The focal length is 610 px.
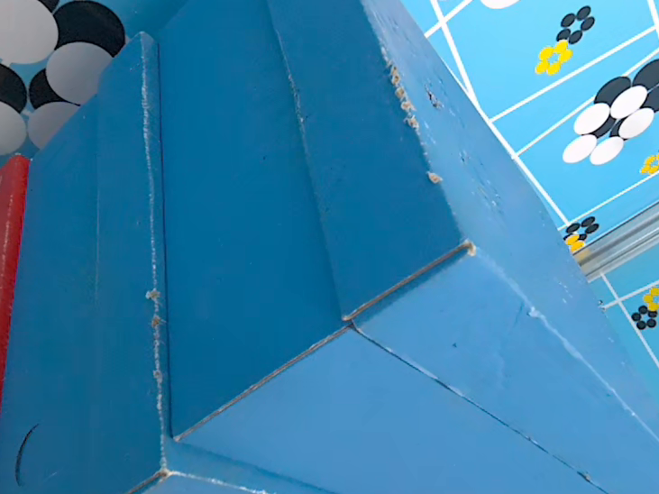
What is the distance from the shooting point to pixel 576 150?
2.404 feet

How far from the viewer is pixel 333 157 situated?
200mm

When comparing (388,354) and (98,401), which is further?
(98,401)

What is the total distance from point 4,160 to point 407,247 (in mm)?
466

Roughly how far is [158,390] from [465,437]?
121mm

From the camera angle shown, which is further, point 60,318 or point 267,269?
point 60,318

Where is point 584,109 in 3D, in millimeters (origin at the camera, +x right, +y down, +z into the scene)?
(276, -138, 684)

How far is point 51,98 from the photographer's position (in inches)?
19.21

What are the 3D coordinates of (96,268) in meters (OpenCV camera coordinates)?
(-0.106, 0.009, 0.271)

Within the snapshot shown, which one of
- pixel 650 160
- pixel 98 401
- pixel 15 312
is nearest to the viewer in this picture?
pixel 98 401

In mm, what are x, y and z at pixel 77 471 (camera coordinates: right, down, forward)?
(-94, 79, 218)

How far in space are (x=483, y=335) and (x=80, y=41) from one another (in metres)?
0.402

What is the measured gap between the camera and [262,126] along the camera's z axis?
23.6 centimetres

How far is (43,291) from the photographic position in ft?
0.968

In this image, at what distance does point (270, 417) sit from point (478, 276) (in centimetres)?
8.1

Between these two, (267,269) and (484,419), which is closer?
(267,269)

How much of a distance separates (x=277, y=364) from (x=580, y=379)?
0.118 metres

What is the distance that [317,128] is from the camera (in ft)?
0.693

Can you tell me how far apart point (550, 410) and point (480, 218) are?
9.6 centimetres

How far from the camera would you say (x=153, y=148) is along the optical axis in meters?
0.283

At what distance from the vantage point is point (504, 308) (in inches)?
7.01

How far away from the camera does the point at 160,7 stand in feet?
1.515

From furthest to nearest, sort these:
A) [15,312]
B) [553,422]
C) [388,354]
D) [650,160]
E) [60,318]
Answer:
[650,160] > [15,312] > [60,318] > [553,422] > [388,354]
